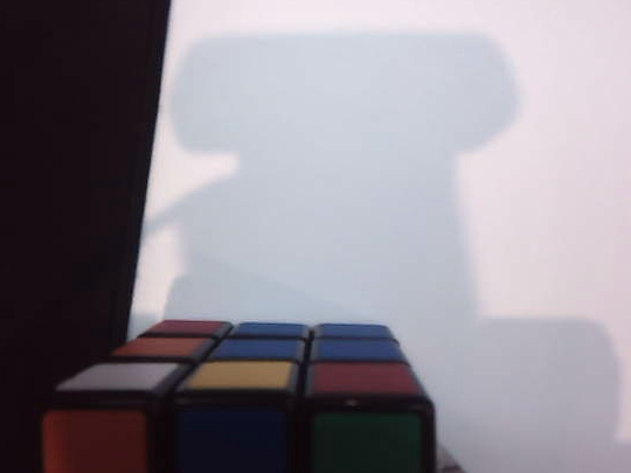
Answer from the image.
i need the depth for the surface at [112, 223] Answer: ~12.9 centimetres
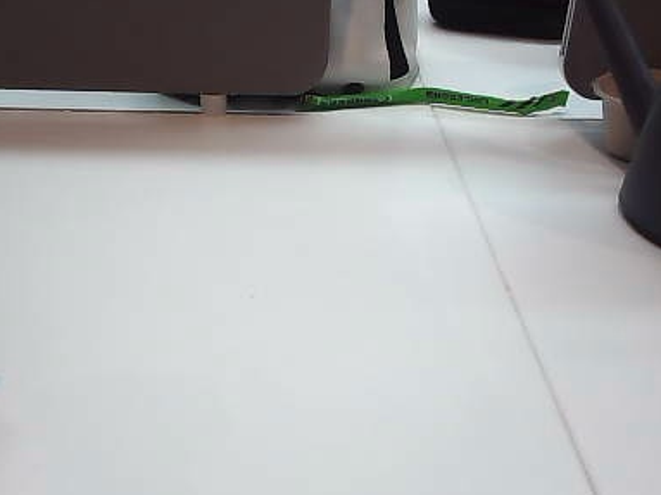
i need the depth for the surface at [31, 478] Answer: ~30.3 centimetres
